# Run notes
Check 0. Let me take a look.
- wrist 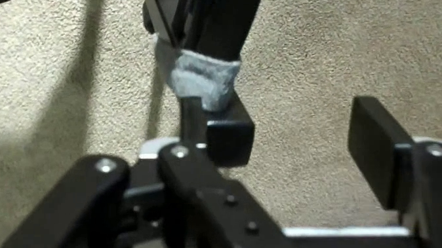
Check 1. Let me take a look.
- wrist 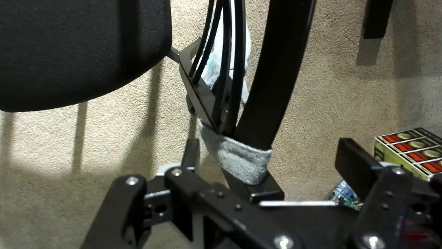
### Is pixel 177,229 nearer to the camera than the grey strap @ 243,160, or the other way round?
pixel 177,229

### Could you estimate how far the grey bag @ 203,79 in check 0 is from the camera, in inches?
9.0

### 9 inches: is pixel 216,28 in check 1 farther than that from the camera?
yes

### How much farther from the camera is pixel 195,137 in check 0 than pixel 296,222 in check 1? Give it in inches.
1.8

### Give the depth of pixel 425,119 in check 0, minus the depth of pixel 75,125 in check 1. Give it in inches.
8.6

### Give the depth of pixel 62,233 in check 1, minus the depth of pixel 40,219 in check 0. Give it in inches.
47.7

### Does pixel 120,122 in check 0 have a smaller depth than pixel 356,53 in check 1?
no

